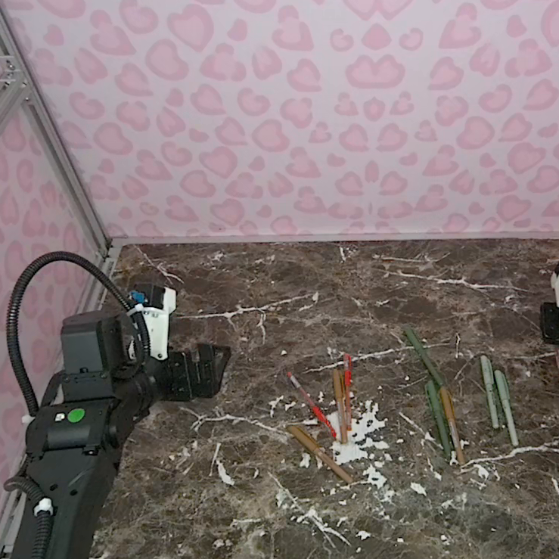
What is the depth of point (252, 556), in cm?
82.5
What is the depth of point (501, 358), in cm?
103.7
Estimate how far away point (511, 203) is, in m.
1.21
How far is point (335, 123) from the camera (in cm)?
106.2
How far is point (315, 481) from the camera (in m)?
0.90
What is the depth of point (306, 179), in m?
1.15
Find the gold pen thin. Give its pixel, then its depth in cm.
(446, 393), 98.4 cm
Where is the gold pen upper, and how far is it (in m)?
(339, 378), 1.002 m
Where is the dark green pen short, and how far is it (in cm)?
(433, 397), 97.7 cm
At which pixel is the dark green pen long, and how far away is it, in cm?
(407, 328), 107.1 cm
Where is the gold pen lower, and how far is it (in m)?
(295, 429), 0.944 m
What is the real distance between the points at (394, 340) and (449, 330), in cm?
10.9
